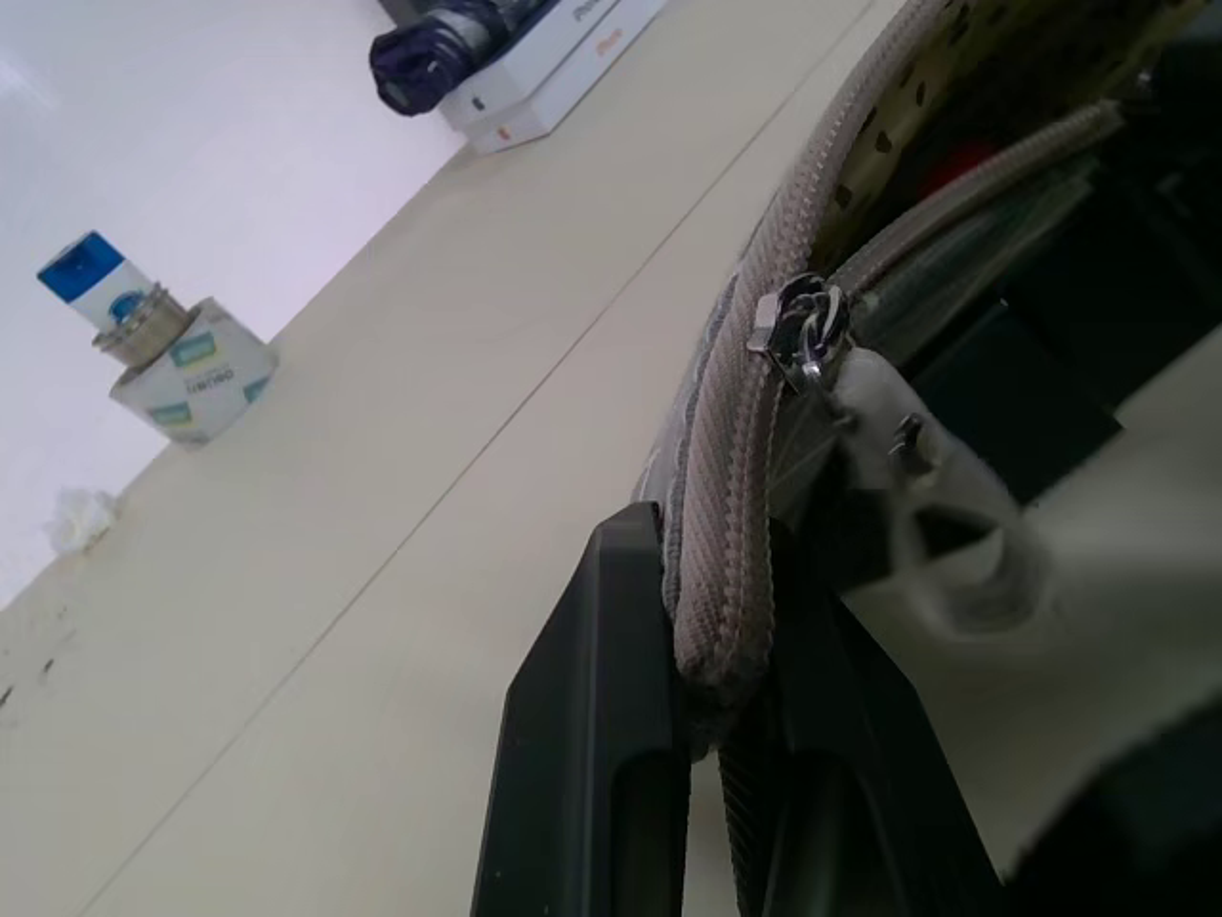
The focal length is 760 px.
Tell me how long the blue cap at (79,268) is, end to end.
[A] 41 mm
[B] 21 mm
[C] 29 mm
[A] 41 mm
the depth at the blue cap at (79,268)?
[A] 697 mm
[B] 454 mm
[B] 454 mm
